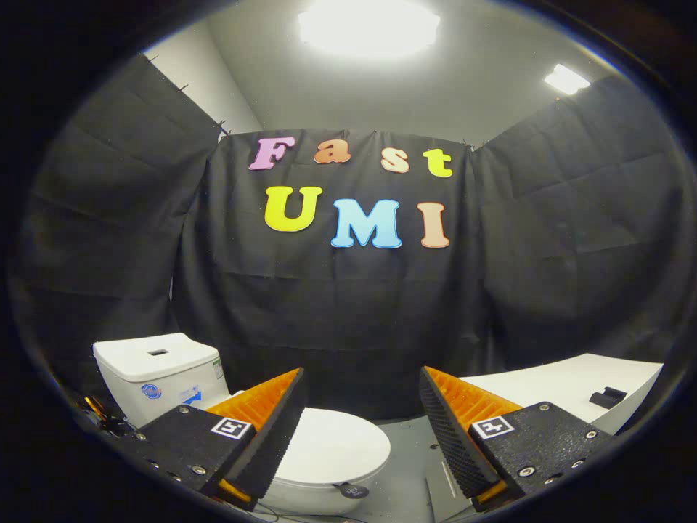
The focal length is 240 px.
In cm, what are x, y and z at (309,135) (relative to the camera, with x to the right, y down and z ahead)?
(-27.0, -94.7, 134.6)

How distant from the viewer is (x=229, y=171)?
1238 millimetres

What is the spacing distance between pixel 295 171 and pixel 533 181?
1342mm

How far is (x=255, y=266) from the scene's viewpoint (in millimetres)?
1156

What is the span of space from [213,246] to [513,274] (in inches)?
61.15

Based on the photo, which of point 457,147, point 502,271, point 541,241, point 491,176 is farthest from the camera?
point 457,147

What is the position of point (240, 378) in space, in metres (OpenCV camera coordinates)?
(-0.590, 0.698, 1.033)

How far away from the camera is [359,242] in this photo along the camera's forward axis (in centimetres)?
121.7

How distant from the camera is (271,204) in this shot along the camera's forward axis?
123.1 centimetres

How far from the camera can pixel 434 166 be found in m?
1.342

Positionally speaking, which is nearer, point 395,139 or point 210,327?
point 210,327

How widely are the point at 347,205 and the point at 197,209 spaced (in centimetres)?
89.0

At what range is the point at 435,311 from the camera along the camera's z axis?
1.175m

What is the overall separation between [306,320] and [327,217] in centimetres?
61.5

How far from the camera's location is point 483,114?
155.6 cm

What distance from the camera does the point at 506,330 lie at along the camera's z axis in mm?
946

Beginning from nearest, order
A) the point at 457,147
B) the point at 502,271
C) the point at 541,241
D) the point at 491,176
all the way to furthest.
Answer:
the point at 541,241, the point at 502,271, the point at 491,176, the point at 457,147

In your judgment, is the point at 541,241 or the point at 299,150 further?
the point at 299,150

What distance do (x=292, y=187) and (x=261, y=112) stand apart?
4.927 ft

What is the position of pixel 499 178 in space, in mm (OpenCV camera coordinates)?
(900, -595, 1150)

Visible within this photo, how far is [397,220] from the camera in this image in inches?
49.30

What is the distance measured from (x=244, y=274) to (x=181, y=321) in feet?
1.658
